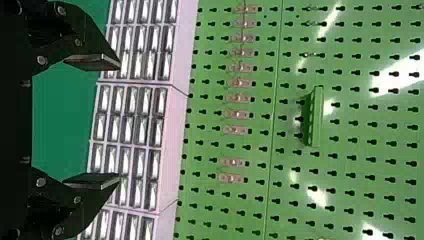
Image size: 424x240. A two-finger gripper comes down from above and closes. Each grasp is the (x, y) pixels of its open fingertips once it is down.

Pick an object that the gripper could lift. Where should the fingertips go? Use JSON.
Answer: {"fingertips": [[304, 116], [325, 119]]}

